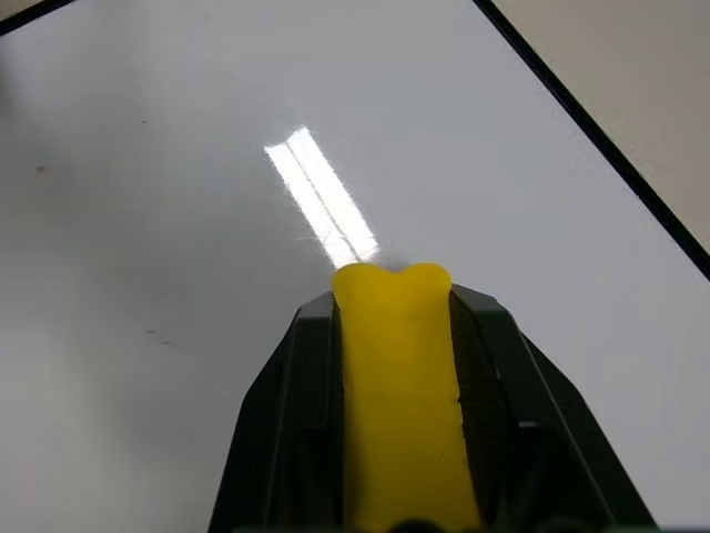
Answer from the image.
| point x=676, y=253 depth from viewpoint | 12.1 cm. |
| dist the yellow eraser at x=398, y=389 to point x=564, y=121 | 9.7 cm. |
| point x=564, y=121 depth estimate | 12.8 cm. |
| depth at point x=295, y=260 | 12.0 cm. |
